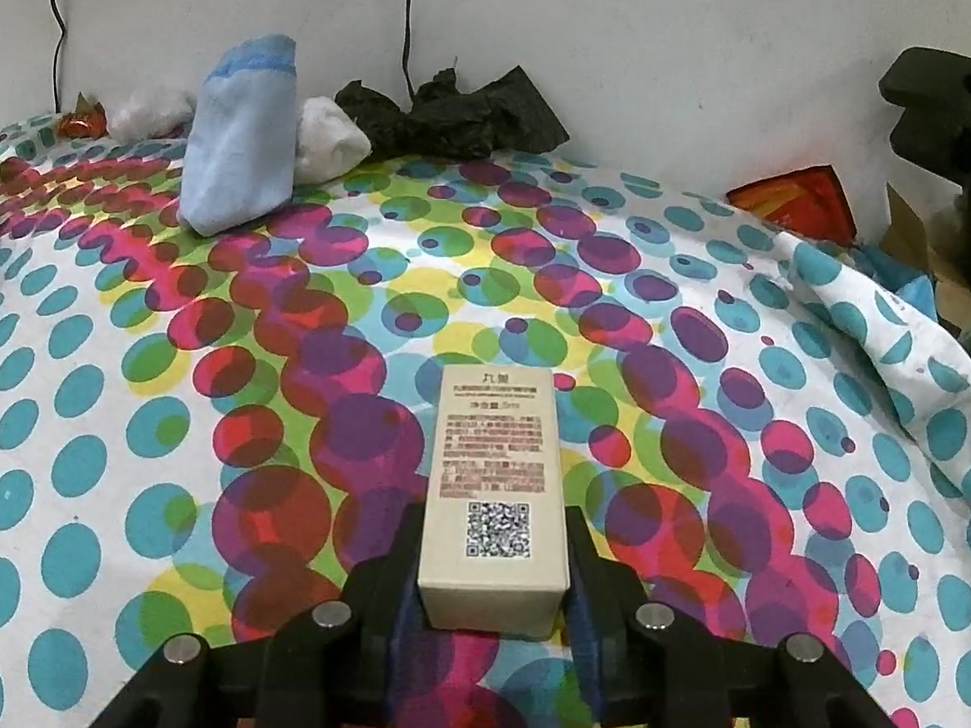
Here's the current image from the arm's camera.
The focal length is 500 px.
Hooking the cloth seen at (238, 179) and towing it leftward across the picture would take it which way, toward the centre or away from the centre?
away from the centre
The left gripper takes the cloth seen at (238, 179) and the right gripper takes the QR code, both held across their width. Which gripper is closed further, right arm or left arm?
right arm
